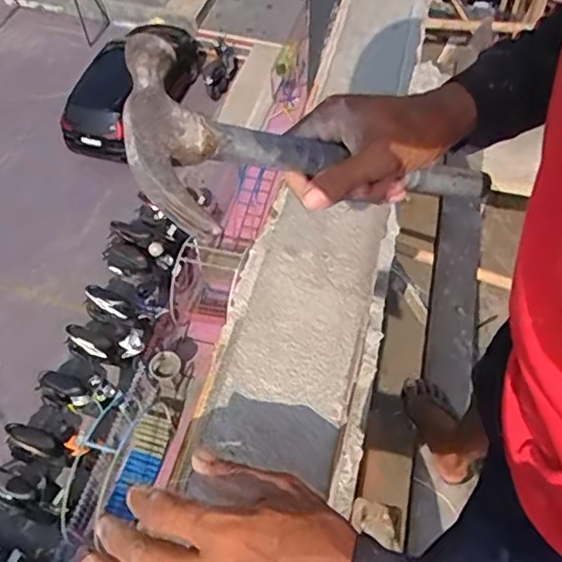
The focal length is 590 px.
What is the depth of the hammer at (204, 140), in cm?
43.3
